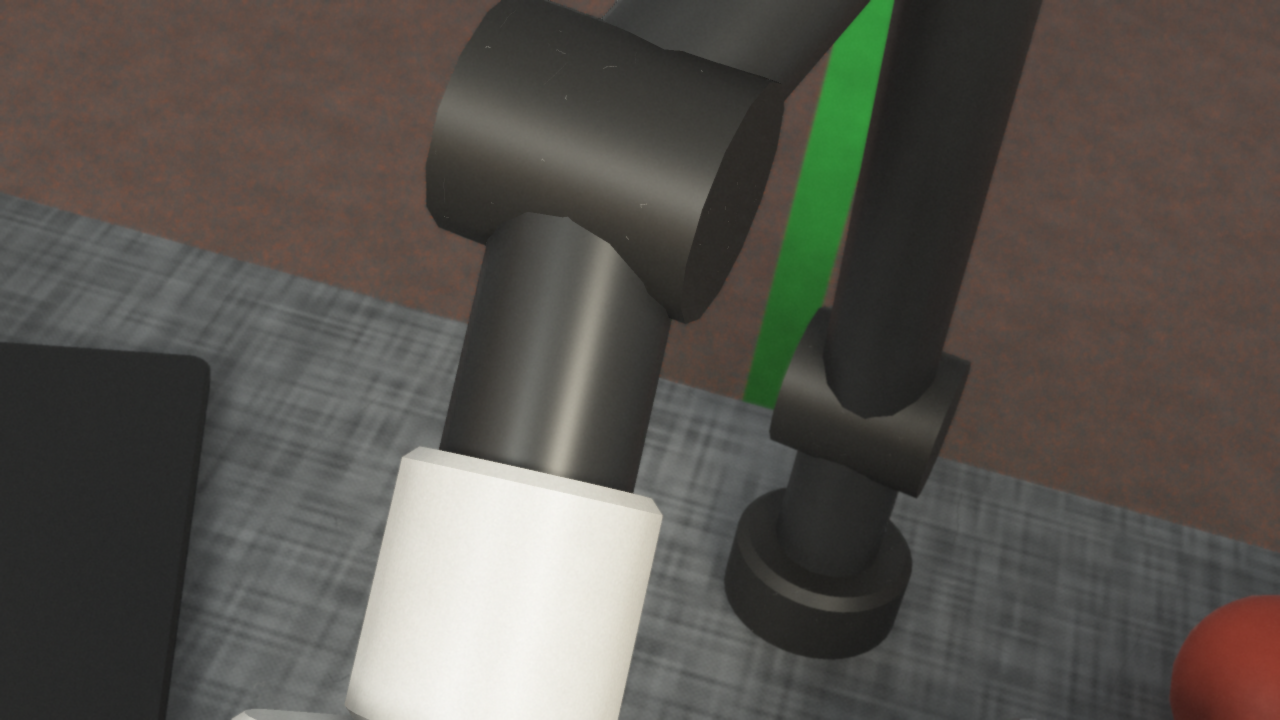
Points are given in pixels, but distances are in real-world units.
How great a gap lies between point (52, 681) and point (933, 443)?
325 mm

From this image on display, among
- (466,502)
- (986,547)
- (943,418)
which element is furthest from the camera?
(986,547)

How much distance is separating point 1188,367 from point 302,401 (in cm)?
198.6

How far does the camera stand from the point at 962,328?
2.58 meters

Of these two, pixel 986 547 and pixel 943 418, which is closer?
pixel 943 418

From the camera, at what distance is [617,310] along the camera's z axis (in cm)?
39.0

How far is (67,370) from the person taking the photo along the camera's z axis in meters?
0.80

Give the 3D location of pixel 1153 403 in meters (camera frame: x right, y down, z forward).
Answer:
(0.682, 0.058, 2.522)

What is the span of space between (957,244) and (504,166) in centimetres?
26.2

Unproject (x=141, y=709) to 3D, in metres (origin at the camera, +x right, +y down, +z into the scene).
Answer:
(-0.176, 0.123, 0.669)

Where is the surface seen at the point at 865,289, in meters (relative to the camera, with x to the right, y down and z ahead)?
(0.076, -0.024, 0.640)

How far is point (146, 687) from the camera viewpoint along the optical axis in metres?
0.68

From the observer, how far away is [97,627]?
69.5 centimetres

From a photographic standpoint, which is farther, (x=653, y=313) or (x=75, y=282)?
(x=75, y=282)

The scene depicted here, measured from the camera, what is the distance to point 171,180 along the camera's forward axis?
255.1 centimetres

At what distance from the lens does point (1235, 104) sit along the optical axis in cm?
324.4

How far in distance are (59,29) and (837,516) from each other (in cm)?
234.2

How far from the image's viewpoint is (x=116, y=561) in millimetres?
722

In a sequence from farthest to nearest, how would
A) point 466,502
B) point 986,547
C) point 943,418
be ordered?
point 986,547, point 943,418, point 466,502

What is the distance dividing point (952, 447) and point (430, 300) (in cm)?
68.8

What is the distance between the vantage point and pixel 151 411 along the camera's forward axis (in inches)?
31.14

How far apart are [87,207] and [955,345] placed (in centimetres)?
116.0
